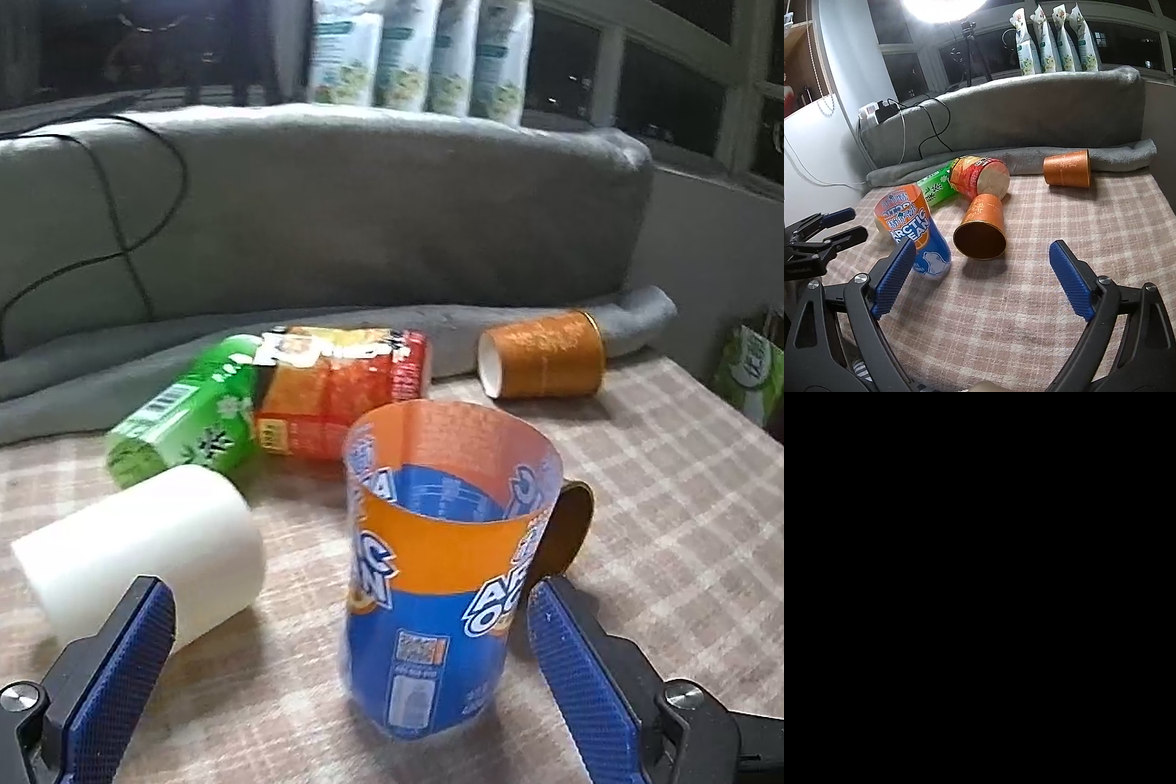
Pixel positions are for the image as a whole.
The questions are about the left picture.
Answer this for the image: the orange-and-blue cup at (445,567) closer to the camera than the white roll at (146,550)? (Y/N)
Y
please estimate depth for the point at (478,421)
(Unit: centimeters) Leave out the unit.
18.6
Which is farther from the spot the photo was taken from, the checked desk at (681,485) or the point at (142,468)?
checked desk at (681,485)
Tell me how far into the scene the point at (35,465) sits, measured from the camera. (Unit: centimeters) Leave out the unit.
29.9
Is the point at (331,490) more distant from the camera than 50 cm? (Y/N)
N
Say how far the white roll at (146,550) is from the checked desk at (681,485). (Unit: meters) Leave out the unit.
0.343
